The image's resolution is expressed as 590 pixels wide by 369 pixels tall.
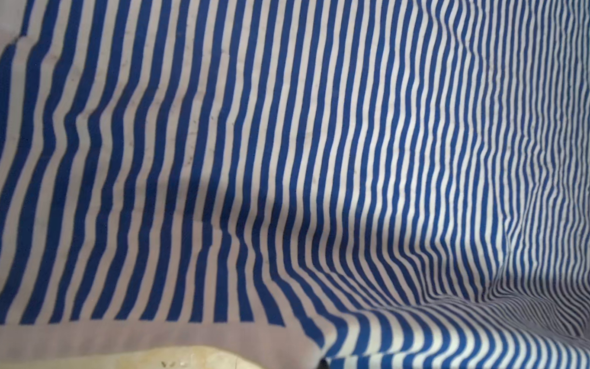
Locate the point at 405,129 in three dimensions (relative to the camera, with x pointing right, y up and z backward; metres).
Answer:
(0.079, 0.036, -0.209)

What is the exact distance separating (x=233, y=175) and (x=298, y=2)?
11.0 cm

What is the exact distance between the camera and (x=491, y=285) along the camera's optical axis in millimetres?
226

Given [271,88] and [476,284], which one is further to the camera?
[476,284]

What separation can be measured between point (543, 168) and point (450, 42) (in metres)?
0.140

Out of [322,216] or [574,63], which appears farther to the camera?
[574,63]

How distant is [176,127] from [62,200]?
6.1 cm

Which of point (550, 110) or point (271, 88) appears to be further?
point (550, 110)

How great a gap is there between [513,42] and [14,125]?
13.65 inches

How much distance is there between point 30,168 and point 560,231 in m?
0.391

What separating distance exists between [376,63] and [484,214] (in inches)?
5.52

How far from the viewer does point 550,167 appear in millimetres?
263

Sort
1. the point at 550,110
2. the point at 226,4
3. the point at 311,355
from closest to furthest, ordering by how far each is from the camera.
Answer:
the point at 311,355 → the point at 226,4 → the point at 550,110

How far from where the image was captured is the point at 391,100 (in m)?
0.207

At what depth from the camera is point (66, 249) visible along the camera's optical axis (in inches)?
5.40

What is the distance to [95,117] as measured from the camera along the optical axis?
0.146 meters

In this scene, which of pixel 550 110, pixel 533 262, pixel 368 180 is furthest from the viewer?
pixel 550 110

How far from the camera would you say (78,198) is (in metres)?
0.141

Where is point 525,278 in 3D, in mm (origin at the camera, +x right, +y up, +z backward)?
(201, -77, -242)

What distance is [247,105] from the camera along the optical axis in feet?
0.569

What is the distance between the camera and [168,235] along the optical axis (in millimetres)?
152

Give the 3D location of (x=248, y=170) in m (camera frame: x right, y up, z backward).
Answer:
(-0.026, 0.007, -0.169)

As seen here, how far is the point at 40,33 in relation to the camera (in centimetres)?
14.3
